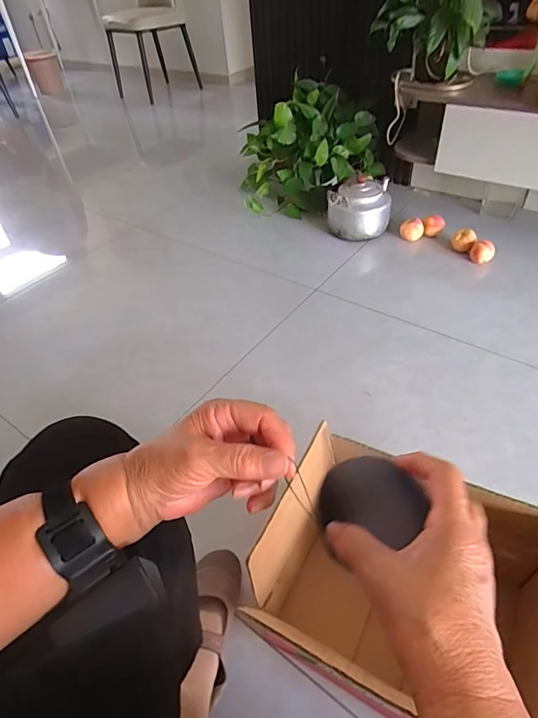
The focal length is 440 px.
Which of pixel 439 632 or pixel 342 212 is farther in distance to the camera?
pixel 342 212

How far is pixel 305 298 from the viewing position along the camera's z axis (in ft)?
4.111

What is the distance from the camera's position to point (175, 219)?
1744 mm

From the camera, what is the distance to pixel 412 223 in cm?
140.3

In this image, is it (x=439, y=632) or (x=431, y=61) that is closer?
(x=439, y=632)

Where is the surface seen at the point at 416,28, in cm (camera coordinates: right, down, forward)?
(40.3, -89.9, 118.6)

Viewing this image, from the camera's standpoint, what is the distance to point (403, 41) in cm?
151.4

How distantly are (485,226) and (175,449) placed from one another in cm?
148.8

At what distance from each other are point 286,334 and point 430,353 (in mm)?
362

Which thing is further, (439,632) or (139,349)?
(139,349)

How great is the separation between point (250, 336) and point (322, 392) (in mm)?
270

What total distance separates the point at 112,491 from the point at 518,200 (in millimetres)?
1617

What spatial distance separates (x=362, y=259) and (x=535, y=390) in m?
0.660

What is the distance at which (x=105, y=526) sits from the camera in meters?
0.298

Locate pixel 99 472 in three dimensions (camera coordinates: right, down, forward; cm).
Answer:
(-12.1, 8.1, 31.0)

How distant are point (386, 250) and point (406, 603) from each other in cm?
133.3

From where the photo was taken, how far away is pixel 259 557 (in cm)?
51.1

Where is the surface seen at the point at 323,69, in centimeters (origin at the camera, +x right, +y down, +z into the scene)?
(20.9, -111.6, 167.6)

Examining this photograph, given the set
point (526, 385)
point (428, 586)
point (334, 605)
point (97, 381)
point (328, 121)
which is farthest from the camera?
point (328, 121)

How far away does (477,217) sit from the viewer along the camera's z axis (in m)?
1.514

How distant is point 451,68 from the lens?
3.938 feet

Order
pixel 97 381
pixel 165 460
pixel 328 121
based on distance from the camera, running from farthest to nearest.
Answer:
pixel 328 121 > pixel 97 381 > pixel 165 460

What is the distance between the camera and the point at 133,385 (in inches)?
43.06
